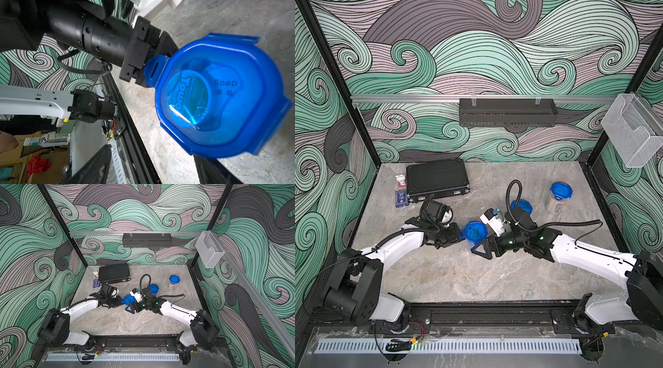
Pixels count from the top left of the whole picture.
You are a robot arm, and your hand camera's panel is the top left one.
In this image, the blue clip lid seen at (224, 95) sits on the gripper's right.
Right now, the round packet seen at (188, 98) is 55 mm from the gripper tips.
For the arm to point straight at the blue clip lid seen at (224, 95), its up/down shift in the gripper's own frame is 52 mm up.
